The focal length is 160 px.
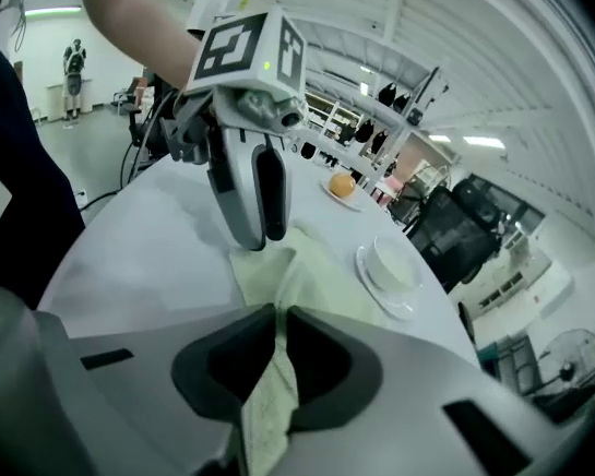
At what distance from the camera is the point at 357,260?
26.4cm

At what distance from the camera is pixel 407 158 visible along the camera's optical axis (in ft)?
15.556

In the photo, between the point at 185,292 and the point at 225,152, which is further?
the point at 185,292

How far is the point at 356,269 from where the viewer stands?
0.261 meters

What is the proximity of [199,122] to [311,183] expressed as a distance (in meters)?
0.361

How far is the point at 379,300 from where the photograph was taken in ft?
0.724

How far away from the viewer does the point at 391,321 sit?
8.33 inches

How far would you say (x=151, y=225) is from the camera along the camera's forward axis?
15.4cm

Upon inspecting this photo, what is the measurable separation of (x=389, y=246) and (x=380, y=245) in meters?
0.024

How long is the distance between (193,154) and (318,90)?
182.0 cm

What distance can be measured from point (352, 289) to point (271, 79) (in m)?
0.241

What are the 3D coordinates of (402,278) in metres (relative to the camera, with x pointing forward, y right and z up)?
(0.216, 0.150, -0.059)

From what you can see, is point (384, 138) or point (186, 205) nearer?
point (186, 205)

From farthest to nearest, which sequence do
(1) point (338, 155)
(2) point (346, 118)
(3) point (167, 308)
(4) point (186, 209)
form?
(2) point (346, 118), (1) point (338, 155), (4) point (186, 209), (3) point (167, 308)

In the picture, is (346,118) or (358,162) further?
(346,118)

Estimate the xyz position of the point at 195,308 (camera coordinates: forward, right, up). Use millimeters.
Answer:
(127, -90, -65)

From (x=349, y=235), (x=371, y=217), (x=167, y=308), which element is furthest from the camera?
(x=371, y=217)

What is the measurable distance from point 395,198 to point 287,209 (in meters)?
2.620

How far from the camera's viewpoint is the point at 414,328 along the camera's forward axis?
220mm

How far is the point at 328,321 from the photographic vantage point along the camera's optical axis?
0.283 ft

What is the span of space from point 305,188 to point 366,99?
3.140 feet

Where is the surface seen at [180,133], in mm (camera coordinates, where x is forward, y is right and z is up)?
(101, -95, 86)

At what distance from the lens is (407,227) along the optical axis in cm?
157.3
